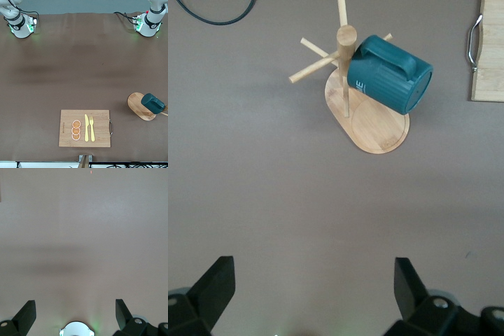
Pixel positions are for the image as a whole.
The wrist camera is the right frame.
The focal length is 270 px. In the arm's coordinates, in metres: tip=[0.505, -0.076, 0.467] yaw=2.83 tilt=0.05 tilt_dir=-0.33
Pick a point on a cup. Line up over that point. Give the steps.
Cup: at (391, 77)
Spot straight below the gripper: (336, 179)
Error right in the picture: about 0.083 m
Error up in the picture: about 0.166 m
Picture right, in the arm's axes = (cos(yaw), sin(yaw)) = (cos(2.83), sin(2.83)) = (-0.952, 0.307)
Picture up, in the arm's axes = (-sin(yaw), cos(yaw)) = (-0.307, -0.952)
Move = error right * picture right + error up * picture up = 0.083 * (-0.952, 0.307) + 0.166 * (-0.307, -0.952) = (-0.130, -0.133) m
Goal = tip + move = (0.505, -0.076) + (-0.130, -0.133) = (0.375, -0.209) m
Length of the move = sqrt((-0.130)^2 + (-0.133)^2) = 0.186 m
Lined up before moving (within 0.02 m)? 0.186 >= 0.02, so no
